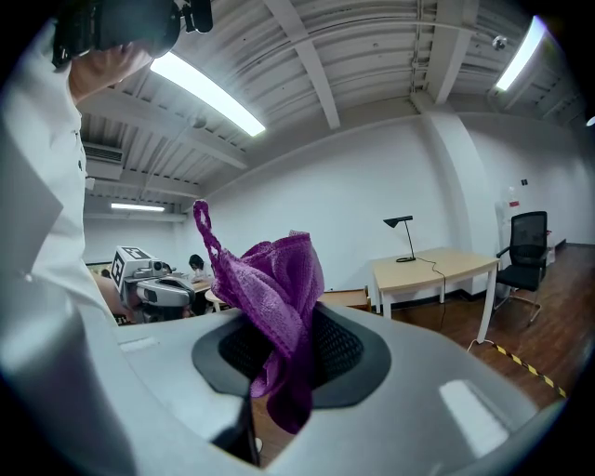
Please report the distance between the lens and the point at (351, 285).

I'd say 1.656 m.

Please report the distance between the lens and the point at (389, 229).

I'd say 1.493 m.

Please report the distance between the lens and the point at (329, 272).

I'd say 1.781 m.

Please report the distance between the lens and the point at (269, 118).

I'd say 1.665 m.

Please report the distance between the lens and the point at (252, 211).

I'd say 2.312 m.

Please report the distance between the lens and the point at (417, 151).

I'd say 1.312 m.

